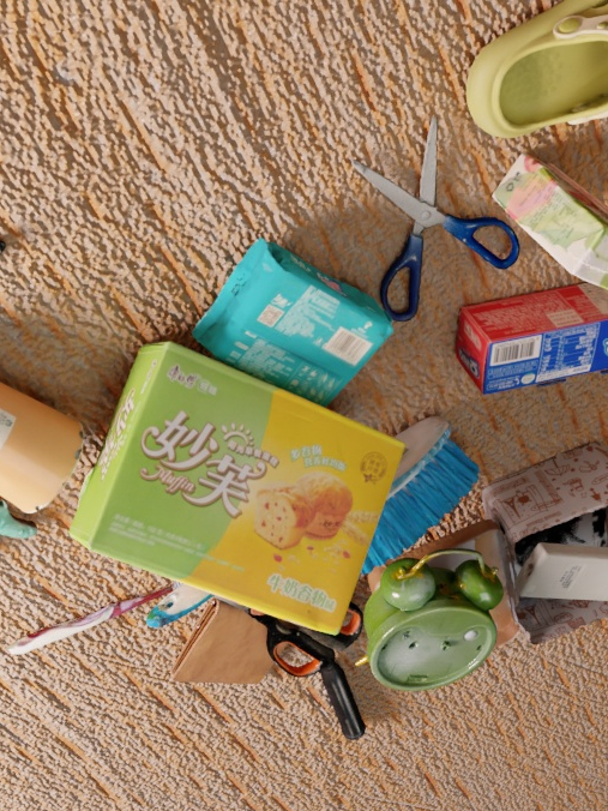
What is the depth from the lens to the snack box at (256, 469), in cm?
81.7
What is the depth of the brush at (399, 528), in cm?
91.5
